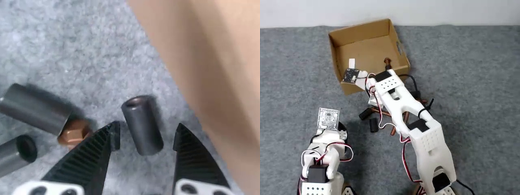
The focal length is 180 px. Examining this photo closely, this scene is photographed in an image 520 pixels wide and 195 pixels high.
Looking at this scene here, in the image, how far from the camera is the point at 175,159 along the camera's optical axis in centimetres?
13.8

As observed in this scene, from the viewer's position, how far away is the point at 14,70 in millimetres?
105

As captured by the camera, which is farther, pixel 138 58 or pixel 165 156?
pixel 165 156

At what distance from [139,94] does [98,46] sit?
39 mm

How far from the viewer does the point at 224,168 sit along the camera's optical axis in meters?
0.15

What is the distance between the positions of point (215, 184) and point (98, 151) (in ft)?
0.19

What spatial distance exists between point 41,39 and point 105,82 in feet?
0.14

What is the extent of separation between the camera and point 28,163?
107mm

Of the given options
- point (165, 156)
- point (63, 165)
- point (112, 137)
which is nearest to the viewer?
point (63, 165)

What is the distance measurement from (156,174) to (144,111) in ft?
0.20

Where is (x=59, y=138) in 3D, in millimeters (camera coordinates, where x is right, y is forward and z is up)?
(-43, 105, -24)

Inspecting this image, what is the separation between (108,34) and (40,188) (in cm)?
8.3

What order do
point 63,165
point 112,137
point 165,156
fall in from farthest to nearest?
point 165,156, point 112,137, point 63,165

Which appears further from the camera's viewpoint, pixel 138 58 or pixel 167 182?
pixel 167 182

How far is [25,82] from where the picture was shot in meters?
0.11

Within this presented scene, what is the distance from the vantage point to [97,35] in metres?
0.11

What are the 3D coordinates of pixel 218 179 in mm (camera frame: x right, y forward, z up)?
(36, 78, -35)

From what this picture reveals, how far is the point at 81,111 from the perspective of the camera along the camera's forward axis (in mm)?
117

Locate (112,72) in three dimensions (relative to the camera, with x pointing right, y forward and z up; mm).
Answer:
(-13, 113, 16)

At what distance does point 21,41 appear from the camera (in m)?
0.10

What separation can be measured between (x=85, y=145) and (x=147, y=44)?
2.72 inches

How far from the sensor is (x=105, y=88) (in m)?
0.12

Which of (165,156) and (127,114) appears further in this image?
(165,156)
